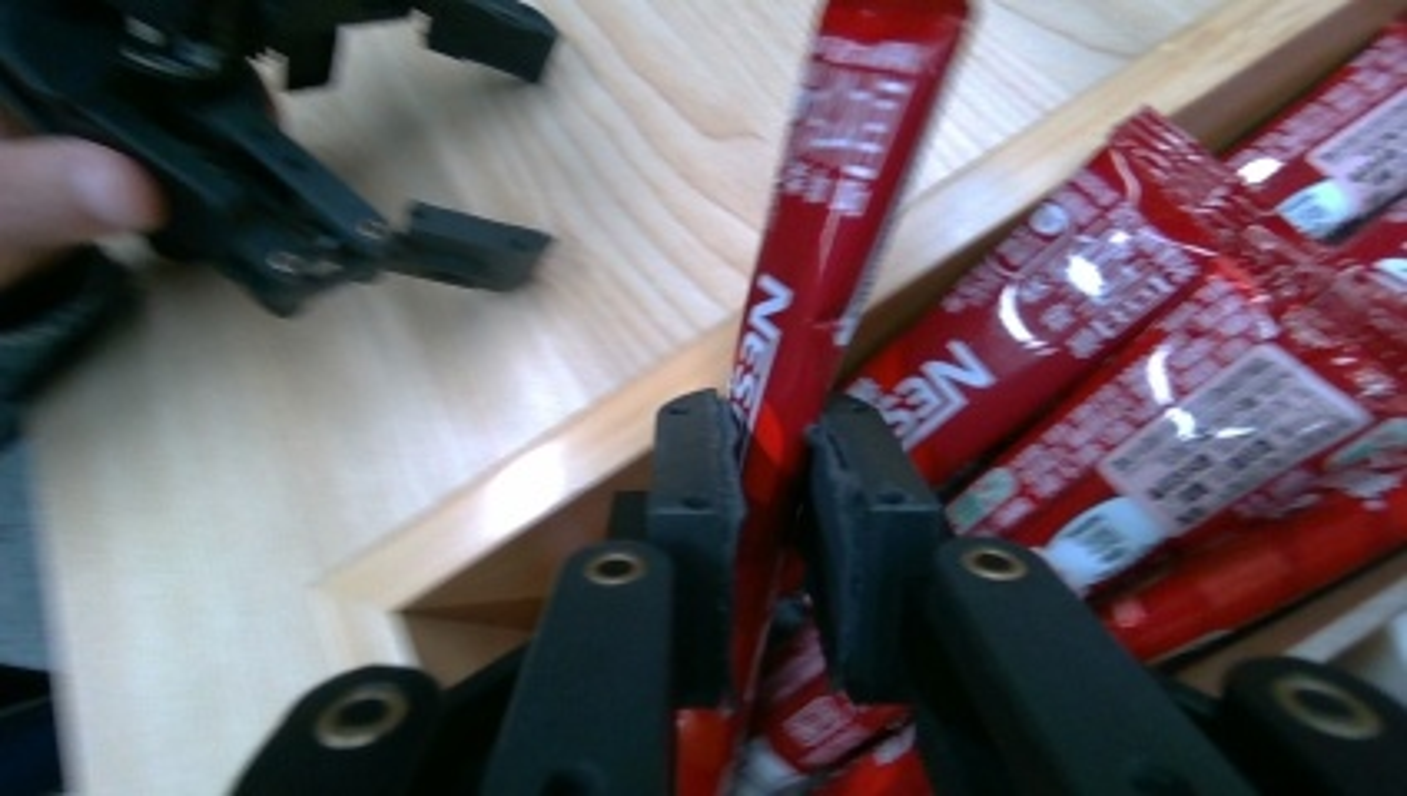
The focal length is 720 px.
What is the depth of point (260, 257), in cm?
16.8
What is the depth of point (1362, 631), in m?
0.087
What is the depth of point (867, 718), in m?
0.114
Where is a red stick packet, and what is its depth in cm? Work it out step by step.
Location: (1100, 260)
Edges: (1001, 242), (1107, 356)
Apparent size = √((1107 − 1001)² + (356 − 242)²) = 156 px
Physical size ≈ 2.3 cm
Distance = focal length × physical size / apparent size = 720 × 2.3 / 156 = 10.6 cm
